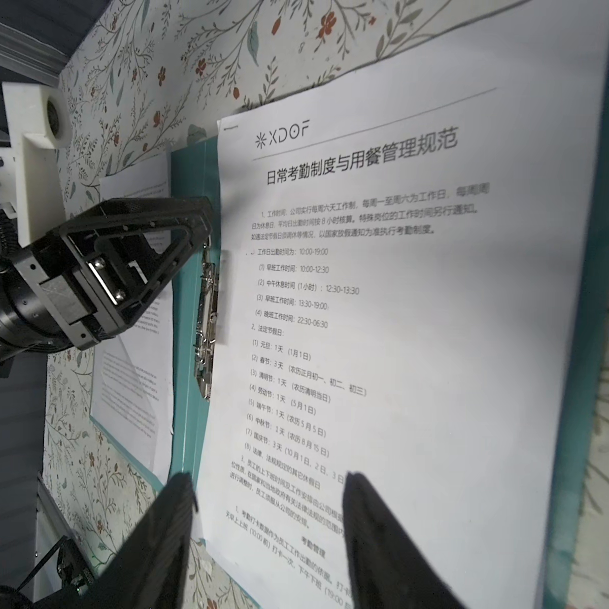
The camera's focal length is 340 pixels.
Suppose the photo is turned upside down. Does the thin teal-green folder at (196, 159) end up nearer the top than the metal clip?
no
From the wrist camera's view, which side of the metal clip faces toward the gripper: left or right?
right
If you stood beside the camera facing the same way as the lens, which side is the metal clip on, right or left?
left
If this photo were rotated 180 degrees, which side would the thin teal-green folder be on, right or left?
right
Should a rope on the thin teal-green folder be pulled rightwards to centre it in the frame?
yes
